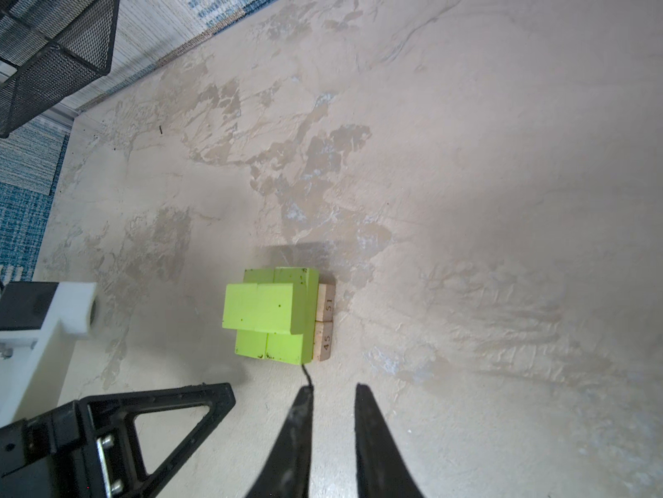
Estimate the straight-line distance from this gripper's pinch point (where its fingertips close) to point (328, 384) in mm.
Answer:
115

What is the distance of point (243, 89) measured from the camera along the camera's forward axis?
12.39 inches

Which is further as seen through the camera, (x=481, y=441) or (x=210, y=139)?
(x=210, y=139)

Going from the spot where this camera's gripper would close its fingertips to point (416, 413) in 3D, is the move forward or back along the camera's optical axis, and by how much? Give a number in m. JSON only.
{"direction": "forward", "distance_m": 0.077}

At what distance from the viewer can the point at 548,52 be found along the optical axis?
17.4 centimetres

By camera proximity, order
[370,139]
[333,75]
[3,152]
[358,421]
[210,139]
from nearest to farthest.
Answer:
1. [358,421]
2. [370,139]
3. [333,75]
4. [210,139]
5. [3,152]

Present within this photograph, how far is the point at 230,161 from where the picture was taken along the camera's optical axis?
301mm

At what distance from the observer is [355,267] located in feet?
0.686

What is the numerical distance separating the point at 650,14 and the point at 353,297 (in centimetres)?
23.0

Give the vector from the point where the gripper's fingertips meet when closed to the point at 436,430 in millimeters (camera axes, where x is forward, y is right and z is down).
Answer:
(71, 62, 50)

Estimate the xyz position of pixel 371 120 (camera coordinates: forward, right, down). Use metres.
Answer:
(0.227, 0.033, -0.097)

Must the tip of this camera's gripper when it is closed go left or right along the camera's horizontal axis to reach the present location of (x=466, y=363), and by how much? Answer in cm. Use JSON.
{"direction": "right", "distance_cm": 7.9}

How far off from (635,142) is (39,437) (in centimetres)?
33.2

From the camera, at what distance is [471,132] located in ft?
0.615

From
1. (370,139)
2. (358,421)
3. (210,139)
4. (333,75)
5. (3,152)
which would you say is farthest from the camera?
(3,152)

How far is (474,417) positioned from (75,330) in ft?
0.816

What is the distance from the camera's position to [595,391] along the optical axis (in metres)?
0.137

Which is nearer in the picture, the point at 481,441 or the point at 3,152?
the point at 481,441

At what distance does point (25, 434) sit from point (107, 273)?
301 mm

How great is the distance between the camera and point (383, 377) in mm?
185

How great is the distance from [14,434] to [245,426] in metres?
0.138

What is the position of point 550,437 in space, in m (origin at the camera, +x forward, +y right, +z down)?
(0.142, 0.111, 0.089)

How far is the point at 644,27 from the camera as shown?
0.154 meters

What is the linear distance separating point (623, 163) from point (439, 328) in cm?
12.8

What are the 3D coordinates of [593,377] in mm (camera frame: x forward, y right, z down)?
(138, 129, 59)

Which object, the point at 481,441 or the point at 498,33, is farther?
the point at 498,33

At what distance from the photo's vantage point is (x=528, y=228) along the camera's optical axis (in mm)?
162
